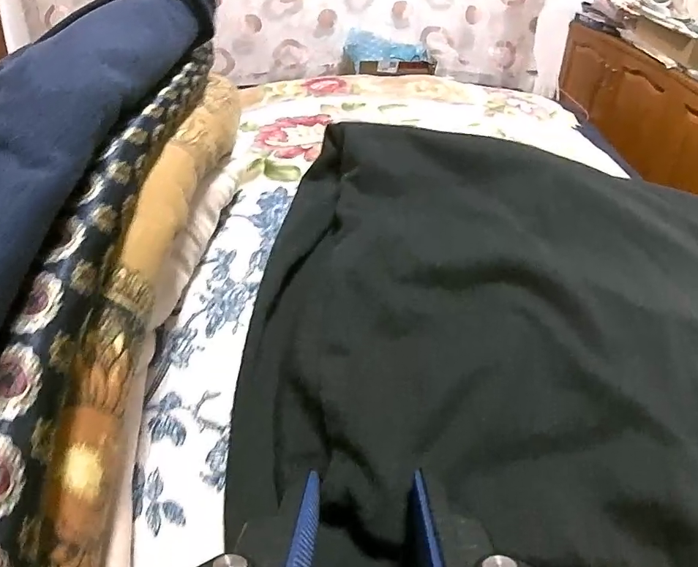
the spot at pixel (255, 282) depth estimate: 0.18 m
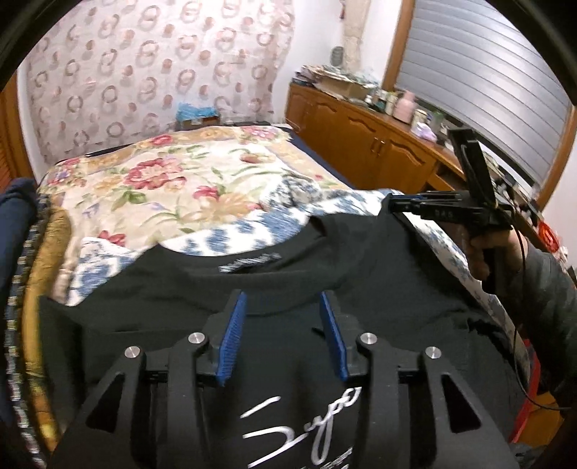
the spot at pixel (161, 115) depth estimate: 1.30 m
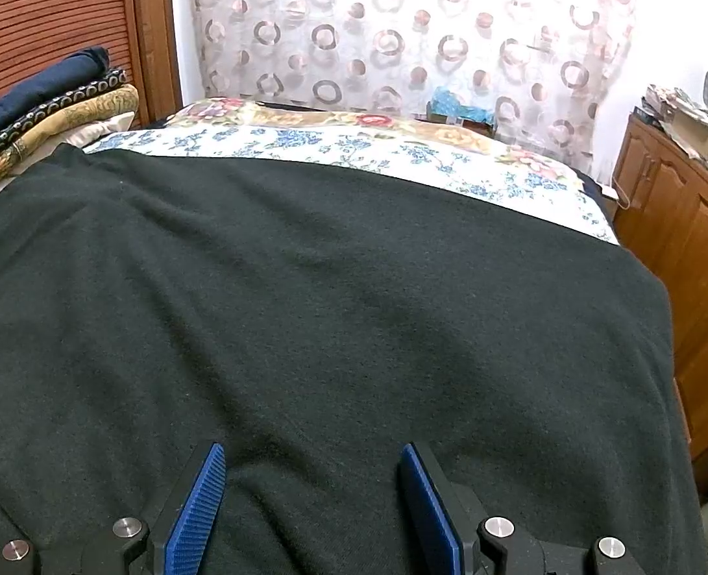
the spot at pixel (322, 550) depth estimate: 0.08 m
